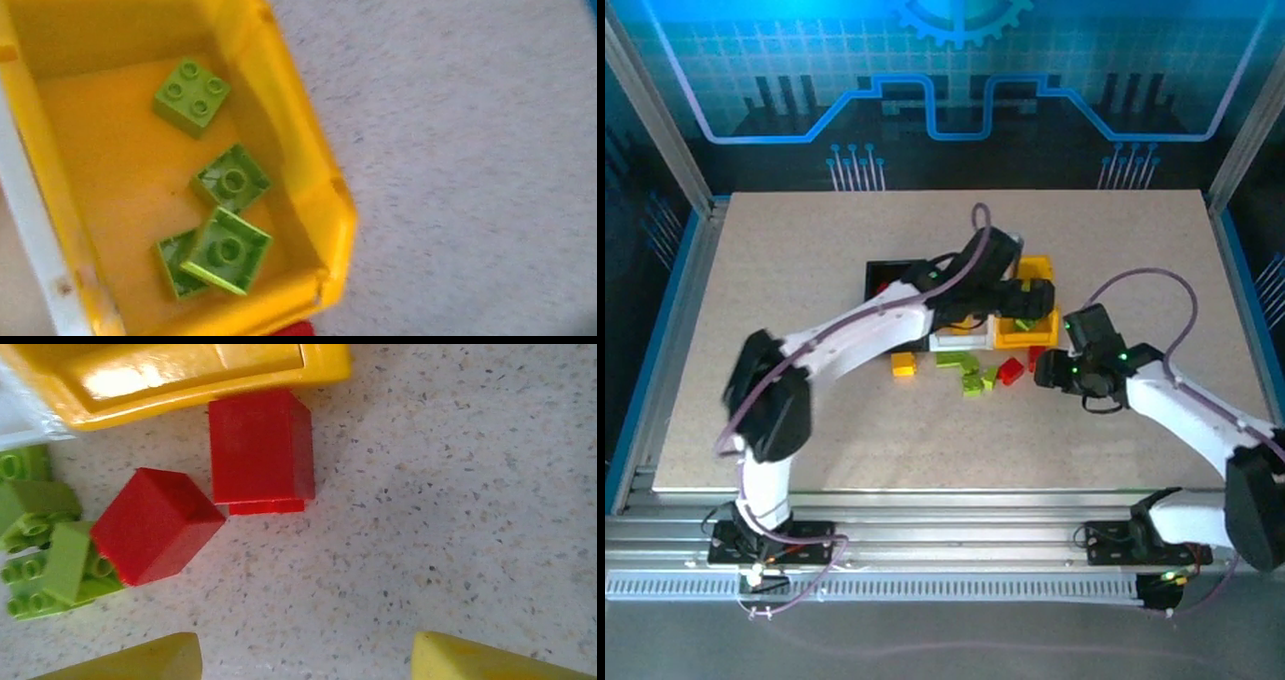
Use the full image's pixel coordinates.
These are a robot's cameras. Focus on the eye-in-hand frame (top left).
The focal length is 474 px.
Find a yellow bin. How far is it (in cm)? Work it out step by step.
Pixel: (286, 98)
Edges: (42, 193), (300, 82)
Size in pixels = √((300 − 42)² + (193 − 82)²) = 281 px
Actual size ≈ 12.0 cm
Distance from the camera = focal length × actual size / size in pixels = 474 × 12.0 / 281 = 20.2 cm
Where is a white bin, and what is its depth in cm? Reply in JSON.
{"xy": [24, 209], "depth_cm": 16.7}
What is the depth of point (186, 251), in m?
0.227
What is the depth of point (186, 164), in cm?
27.0
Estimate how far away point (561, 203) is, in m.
0.389
